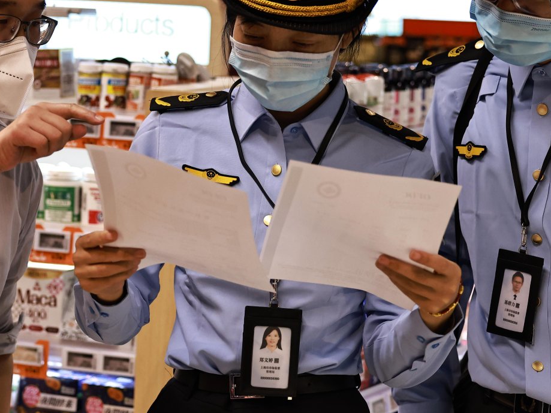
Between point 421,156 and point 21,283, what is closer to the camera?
point 421,156

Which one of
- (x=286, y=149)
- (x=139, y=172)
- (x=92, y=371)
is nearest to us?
(x=139, y=172)

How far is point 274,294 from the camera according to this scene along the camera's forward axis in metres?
2.21

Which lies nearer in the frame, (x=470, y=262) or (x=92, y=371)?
(x=470, y=262)

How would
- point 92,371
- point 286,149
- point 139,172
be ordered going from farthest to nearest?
point 92,371 > point 286,149 > point 139,172

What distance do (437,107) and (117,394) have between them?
1.43 metres

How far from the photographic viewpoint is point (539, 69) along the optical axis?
94.6 inches

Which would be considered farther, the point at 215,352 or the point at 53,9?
the point at 53,9

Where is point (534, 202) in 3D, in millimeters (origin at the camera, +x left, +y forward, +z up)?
(-485, 2378, 7)

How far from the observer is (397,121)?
3.82 metres

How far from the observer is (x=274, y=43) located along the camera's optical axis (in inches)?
85.2

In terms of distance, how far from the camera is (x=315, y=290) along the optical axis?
2.23 meters

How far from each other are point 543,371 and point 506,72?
60cm

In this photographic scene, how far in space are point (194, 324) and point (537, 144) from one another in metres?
0.73

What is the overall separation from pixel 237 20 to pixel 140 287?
21.1 inches

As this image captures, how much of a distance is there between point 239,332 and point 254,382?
0.09m

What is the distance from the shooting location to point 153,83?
3503 mm

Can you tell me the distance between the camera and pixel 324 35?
7.11 feet

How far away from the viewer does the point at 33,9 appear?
88.6 inches

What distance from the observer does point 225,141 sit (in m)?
2.29

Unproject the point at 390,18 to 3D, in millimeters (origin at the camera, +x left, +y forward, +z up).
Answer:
(-608, 6680, 999)

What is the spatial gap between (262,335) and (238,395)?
0.12m

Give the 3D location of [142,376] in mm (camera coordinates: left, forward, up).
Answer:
(354, 3377, -451)
